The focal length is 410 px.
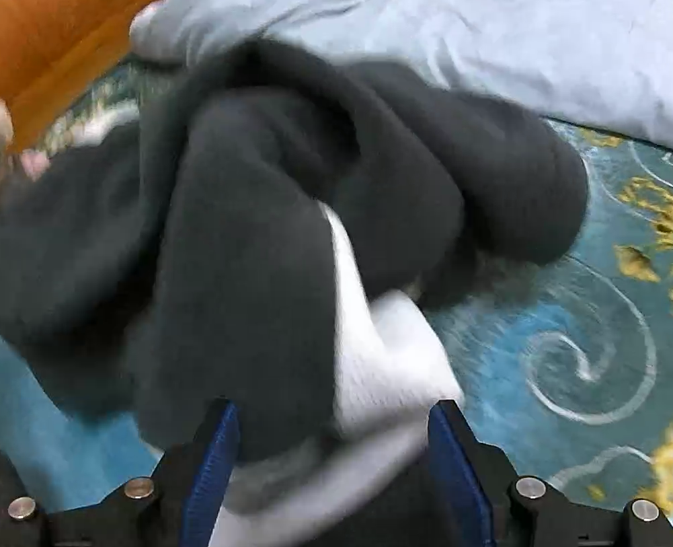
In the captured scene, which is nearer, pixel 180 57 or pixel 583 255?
pixel 583 255

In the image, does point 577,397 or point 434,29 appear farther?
point 434,29

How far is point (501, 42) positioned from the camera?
1.100 feet

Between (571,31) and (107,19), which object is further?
(107,19)

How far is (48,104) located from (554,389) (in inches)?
43.74

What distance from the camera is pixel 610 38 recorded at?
29.2cm

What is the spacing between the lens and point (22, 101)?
28.13 inches

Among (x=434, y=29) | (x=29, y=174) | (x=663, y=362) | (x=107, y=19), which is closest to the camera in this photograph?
(x=663, y=362)

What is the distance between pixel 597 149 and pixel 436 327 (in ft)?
0.67

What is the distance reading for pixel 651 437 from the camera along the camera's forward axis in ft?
0.51

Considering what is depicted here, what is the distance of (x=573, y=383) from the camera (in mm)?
190

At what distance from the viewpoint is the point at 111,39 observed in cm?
83.2

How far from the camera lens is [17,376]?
1.114 ft

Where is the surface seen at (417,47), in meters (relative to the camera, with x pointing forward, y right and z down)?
(0.371, 0.083, -0.231)

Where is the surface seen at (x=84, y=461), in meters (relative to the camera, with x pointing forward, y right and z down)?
(0.256, -0.199, 0.144)

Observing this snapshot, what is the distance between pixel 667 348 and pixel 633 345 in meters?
0.02

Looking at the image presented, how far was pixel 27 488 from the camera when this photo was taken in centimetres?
25.7

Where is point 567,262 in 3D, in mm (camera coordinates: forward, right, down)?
(231, 145, -9)

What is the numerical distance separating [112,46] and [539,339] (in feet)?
3.71

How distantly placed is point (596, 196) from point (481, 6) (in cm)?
28.2

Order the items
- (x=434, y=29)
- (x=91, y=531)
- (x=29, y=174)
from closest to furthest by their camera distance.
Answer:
(x=91, y=531) → (x=434, y=29) → (x=29, y=174)

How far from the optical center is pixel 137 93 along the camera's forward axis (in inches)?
25.88
